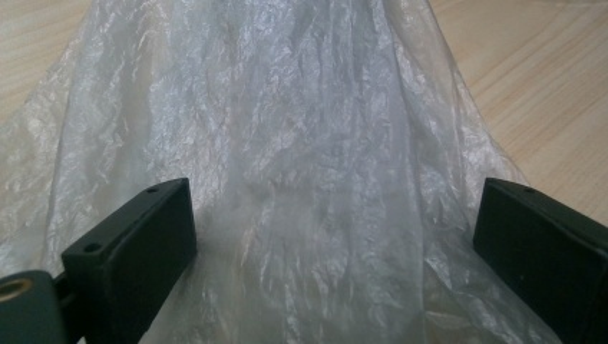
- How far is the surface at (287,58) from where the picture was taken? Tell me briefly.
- Roughly 138 mm from the viewpoint.
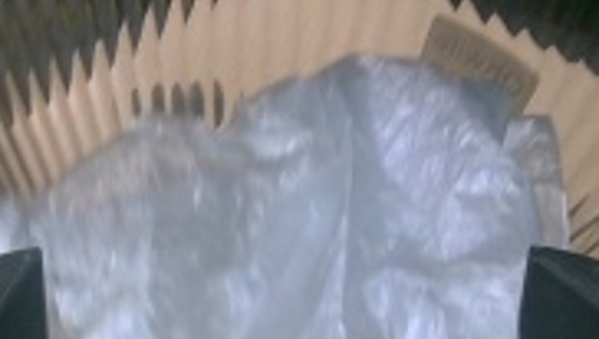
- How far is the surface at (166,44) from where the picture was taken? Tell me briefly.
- Roughly 278 mm from the viewpoint.
